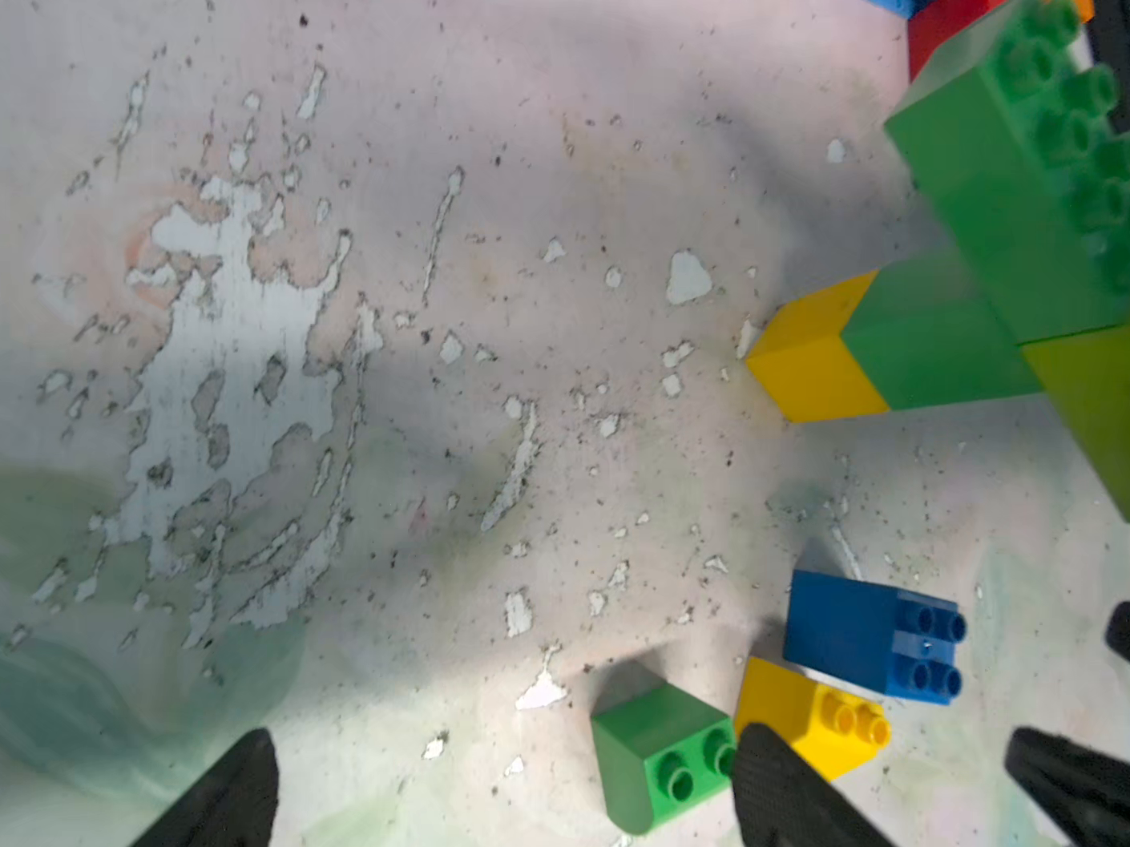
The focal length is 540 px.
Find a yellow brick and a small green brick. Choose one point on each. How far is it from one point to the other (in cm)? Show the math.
Yellow brick: at (836, 726), depth ≈ 15.9 cm
Small green brick: at (664, 740), depth ≈ 15.1 cm
Offset in the image plane ≈ 5.3 cm
Depth offset = 15.9 - 15.1 = 0.8 cm
Straight-line distance = √(offset in the image plane² + depth offset²) = √(5.3² + 0.8²) = 5.4 cm
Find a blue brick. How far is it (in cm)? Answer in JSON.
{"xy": [878, 636], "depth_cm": 17.0}
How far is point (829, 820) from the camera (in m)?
0.07
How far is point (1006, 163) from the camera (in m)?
0.11
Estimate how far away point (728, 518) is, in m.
0.19
